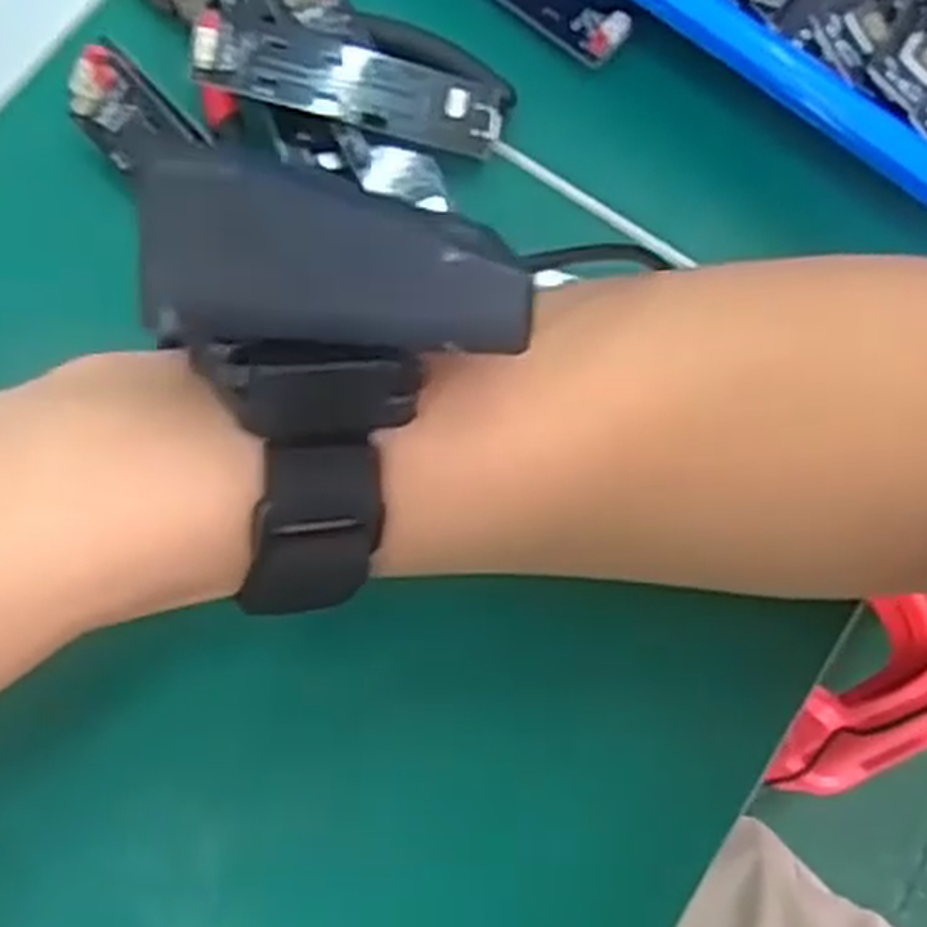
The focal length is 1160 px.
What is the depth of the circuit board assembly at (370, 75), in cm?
34.7
